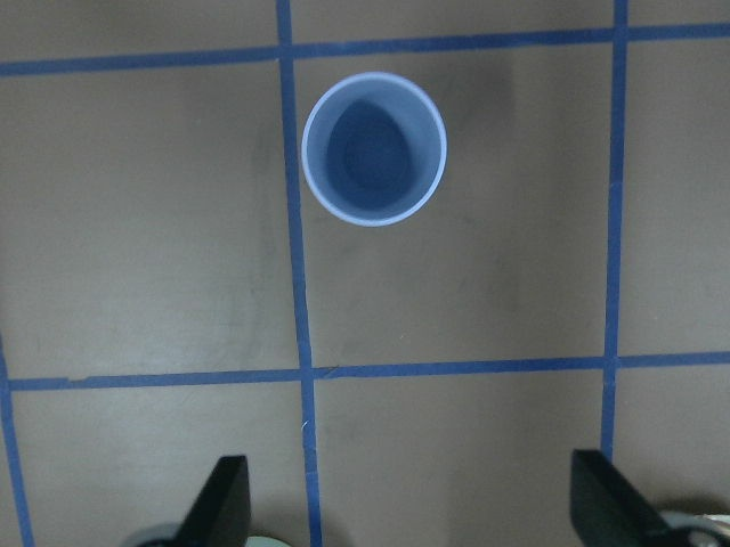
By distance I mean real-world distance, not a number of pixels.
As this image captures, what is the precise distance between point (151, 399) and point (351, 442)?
165 mm

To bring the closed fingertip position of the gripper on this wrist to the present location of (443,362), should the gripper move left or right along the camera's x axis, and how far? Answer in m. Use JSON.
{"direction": "right", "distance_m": 0.045}

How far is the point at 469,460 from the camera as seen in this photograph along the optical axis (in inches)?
16.83

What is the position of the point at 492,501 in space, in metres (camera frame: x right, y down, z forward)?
(0.099, 0.191, 0.433)

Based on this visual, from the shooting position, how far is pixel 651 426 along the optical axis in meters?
0.421

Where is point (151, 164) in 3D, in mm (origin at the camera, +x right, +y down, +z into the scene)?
(-164, -78, 391)

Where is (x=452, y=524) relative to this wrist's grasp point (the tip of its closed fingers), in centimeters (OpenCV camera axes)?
(5.6, 15.2, 27.8)

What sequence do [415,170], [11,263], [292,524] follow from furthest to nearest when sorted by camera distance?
1. [292,524]
2. [11,263]
3. [415,170]

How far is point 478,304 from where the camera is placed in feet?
1.332

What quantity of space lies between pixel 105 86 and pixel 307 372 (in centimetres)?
26.0

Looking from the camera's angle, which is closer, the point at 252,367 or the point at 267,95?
the point at 267,95

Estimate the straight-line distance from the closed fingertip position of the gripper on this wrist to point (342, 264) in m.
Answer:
0.254

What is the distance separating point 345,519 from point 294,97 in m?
0.339

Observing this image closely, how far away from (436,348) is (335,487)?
0.144 meters

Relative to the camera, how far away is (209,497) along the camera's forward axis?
0.121m

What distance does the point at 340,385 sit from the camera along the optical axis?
1.372ft

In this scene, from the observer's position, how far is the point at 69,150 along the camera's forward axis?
0.390 metres

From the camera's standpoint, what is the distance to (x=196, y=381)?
41.9 cm

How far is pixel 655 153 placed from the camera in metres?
0.385

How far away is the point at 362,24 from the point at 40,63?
0.770 ft

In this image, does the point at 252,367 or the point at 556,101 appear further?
the point at 252,367

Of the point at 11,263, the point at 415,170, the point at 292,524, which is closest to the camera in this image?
the point at 415,170

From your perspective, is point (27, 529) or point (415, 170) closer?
point (415, 170)

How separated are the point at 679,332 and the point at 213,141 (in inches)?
15.05

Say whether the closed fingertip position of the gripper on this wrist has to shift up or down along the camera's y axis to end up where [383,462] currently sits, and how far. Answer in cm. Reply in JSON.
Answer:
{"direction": "down", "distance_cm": 9.6}

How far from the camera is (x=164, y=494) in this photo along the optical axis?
436mm

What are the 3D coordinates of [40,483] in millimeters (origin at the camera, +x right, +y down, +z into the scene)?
(-276, 178, 436)
